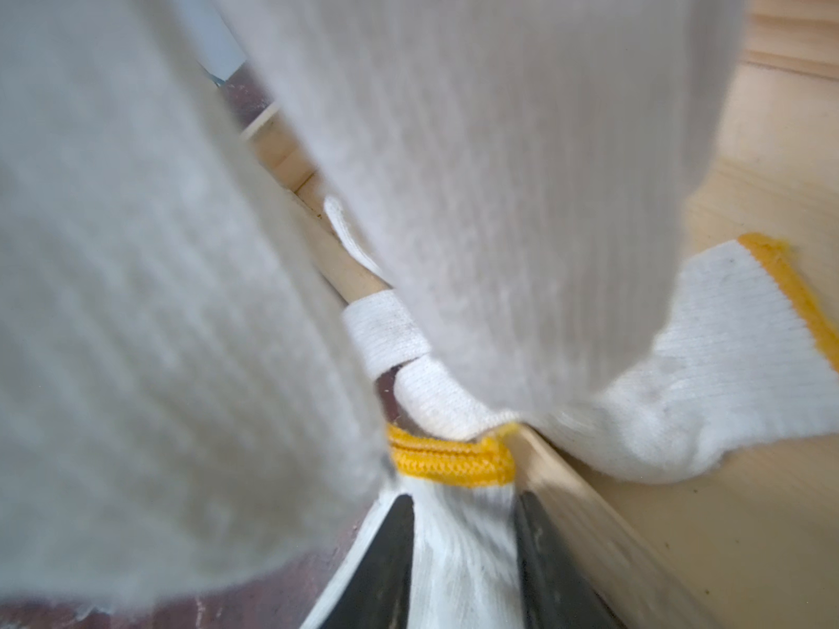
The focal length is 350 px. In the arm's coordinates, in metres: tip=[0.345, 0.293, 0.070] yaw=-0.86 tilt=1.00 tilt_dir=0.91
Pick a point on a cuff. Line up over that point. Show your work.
Cuff: pixel (449, 464)
Where the gripper would land: (474, 512)
Error right in the picture ≈ -0.006 m
Error up in the picture ≈ 0.012 m
Picture right, in the arm's axes = (cos(yaw), sin(yaw)) = (cos(-0.86), sin(-0.86)) = (0.652, -0.758)
Picture up, in the arm's axes = (-sin(yaw), cos(yaw)) = (0.758, 0.652)
Move = error right × picture right + error up × picture up = -0.006 × (0.652, -0.758) + 0.012 × (0.758, 0.652) = (0.005, 0.012) m
New position = tip + move = (0.345, 0.293) + (0.005, 0.012) = (0.350, 0.305) m
Length of the move = √(0.005² + 0.012²) = 0.013 m
Lined up before the move (within 0.02 m)? 0.013 < 0.02, so yes
